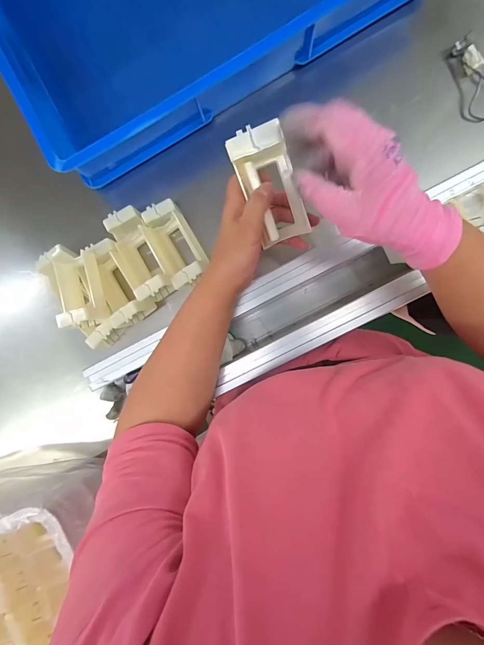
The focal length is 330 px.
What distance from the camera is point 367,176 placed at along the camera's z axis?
23.2 cm

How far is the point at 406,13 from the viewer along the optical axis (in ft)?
1.599

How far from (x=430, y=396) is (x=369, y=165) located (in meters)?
0.164

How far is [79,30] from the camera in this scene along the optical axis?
52.1 cm

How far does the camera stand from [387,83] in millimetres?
484

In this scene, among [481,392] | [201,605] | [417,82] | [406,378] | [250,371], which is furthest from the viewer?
[417,82]

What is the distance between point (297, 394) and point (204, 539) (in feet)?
0.412

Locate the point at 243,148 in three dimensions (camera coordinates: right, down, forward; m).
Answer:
(0.001, -0.148, 0.280)

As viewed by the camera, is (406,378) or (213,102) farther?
(213,102)

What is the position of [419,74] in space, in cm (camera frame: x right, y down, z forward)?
(25.9, -36.2, 47.9)

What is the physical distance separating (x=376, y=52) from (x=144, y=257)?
463 mm

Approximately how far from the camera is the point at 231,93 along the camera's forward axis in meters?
0.507

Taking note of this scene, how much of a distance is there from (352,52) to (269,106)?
13.7 centimetres

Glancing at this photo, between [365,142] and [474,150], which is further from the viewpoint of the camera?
[474,150]

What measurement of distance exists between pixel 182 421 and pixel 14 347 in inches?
16.81

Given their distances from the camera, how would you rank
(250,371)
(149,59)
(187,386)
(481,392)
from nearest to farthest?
1. (481,392)
2. (187,386)
3. (250,371)
4. (149,59)

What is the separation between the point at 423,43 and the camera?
1.611 feet

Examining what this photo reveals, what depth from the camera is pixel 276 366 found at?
1.268 feet

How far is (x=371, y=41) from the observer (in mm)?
484

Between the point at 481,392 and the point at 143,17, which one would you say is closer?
the point at 481,392

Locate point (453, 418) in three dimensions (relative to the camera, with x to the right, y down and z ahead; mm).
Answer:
(131, 59, 204)

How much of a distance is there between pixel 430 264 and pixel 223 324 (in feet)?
0.631

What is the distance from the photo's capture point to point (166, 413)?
317 millimetres
